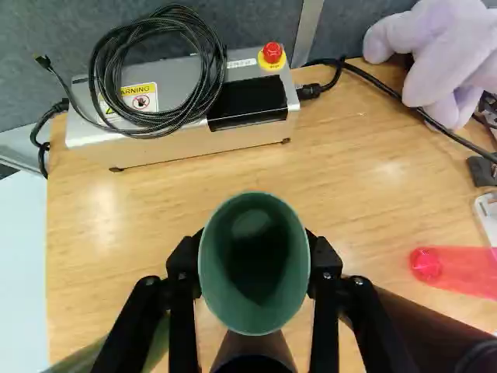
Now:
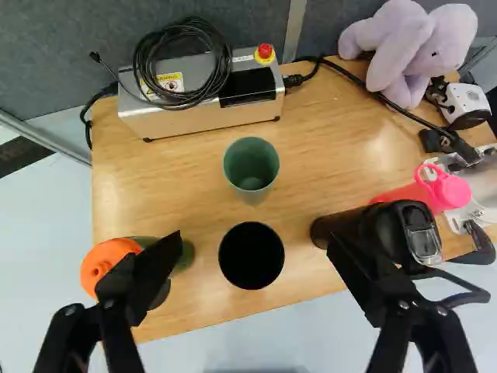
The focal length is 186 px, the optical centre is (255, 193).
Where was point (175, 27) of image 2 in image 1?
[149, 21]
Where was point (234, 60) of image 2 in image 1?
[229, 65]
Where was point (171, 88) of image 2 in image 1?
[140, 105]
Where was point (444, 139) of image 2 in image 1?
[495, 169]
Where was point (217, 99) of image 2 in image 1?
[205, 121]
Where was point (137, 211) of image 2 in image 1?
[100, 268]
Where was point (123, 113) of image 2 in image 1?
[74, 141]
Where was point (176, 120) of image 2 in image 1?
[151, 148]
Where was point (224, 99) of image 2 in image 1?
[214, 121]
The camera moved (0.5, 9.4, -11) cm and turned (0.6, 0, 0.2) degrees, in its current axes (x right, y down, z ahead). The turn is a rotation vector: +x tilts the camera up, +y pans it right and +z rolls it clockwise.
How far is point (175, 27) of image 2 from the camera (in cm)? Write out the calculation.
Match in image 1: (149, 21)
Lens distortion: too large to triangulate
Depth ≈ 40.5 cm
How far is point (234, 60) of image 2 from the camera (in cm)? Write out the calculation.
Match in image 1: (229, 65)
Lens distortion: small
Corrected for the turn = (229, 65) rotated by (-0.6, 0, -0.2) degrees = (229, 68)
Parallax in y = 68 - 60 = 8 px, too small to triangulate
Depth ≈ 40.8 cm
